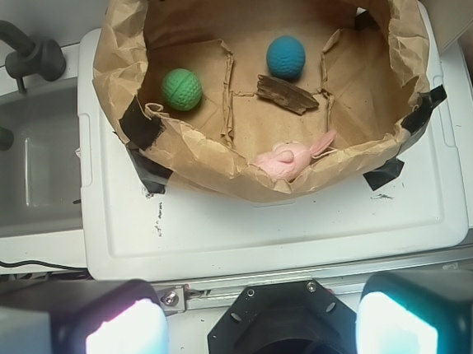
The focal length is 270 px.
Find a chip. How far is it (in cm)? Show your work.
Position in the image: (287, 93)
Edges: (257, 81), (315, 109)
Apparent size = √((315 − 257)² + (109 − 81)²) = 64 px
True size ≈ 6.8 cm
Distance from the camera = focal length × true size ÷ apparent size = 270 × 6.8 ÷ 64 = 28.7 cm
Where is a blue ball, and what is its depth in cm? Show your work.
Position in the image: (286, 57)
Edges: (285, 35), (285, 80)
Apparent size = 80 − 35 = 45 px
True size ≈ 4.3 cm
Distance from the camera = focal length × true size ÷ apparent size = 270 × 4.3 ÷ 45 = 25.8 cm
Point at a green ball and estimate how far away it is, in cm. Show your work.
Position in the image: (181, 89)
Edges: (175, 69), (188, 110)
Apparent size = √((188 − 175)² + (110 − 69)²) = 43 px
True size ≈ 4.1 cm
Distance from the camera = focal length × true size ÷ apparent size = 270 × 4.1 ÷ 43 = 25.7 cm
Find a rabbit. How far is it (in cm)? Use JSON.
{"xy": [290, 157], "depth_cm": 24.9}
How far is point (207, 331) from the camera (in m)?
0.282
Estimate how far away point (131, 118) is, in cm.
17.5
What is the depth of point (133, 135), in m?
0.181
